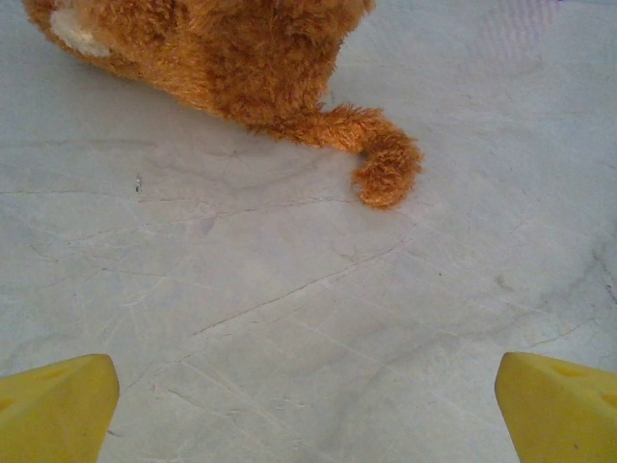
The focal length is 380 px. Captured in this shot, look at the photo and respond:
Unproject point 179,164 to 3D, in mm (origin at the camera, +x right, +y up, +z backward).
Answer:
(-64, 35, -195)

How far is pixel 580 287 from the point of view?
0.182 meters

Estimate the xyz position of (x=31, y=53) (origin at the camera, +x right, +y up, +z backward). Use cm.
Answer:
(-16.9, 11.1, -23.3)

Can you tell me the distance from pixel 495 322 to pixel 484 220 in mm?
59

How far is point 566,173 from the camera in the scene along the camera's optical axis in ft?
0.768

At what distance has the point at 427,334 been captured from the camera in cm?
15.8

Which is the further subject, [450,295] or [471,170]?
[471,170]

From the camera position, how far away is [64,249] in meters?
0.158

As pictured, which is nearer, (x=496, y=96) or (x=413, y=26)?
(x=496, y=96)

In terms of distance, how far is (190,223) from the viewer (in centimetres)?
17.5

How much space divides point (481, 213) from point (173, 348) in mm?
166

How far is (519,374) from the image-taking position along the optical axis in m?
0.085

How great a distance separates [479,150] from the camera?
0.770 ft

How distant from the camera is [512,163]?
0.232m

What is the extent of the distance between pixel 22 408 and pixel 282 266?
4.34 inches

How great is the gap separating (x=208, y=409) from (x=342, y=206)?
4.35 inches

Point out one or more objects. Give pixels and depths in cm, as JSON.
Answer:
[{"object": "brown plush toy animal", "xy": [241, 58], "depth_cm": 16.2}]
